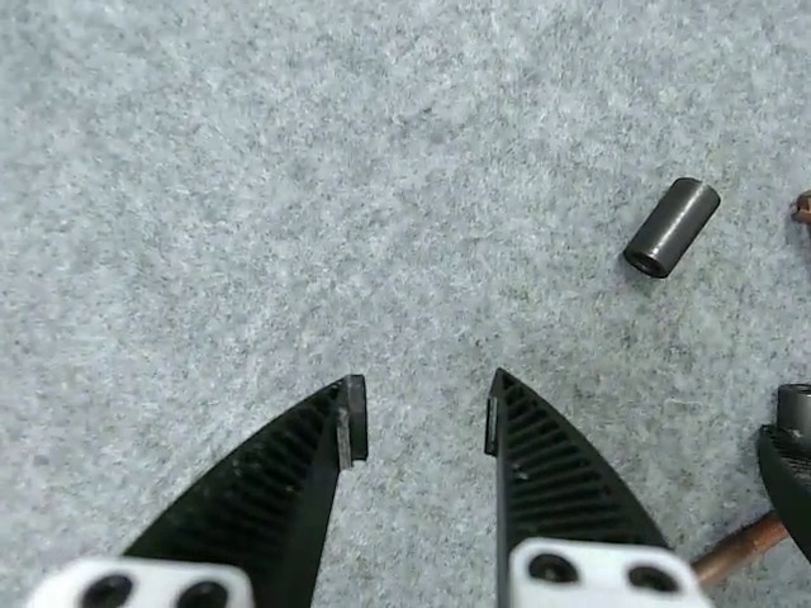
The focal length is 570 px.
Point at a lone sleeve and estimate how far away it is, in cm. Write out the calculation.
Pixel: (672, 226)
Endpoints: (652, 212), (692, 241)
Span in pixels = sqrt((692 - 652)**2 + (241 - 212)**2) = 49 px
True span ~ 1.5 cm
Distance = focal length * true span / span in pixels = 570 * 1.5 / 49 = 17.4 cm
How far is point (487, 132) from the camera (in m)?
0.189
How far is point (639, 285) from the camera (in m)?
0.199
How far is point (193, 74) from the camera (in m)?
0.176
